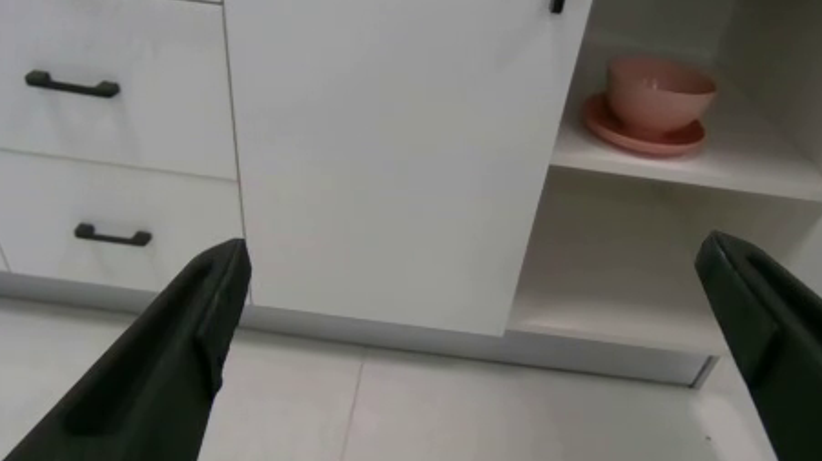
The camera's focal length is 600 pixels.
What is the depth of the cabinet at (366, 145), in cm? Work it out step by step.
Physical size ≈ 38.3 cm
Endpoints: (237, 145), (553, 145)
Apparent size = 553 − 237 = 316 px
Distance from the camera = focal length × physical size ÷ apparent size = 600 × 38.3 ÷ 316 = 72.7 cm
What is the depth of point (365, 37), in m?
0.646
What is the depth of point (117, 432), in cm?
8.0
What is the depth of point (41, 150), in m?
0.761
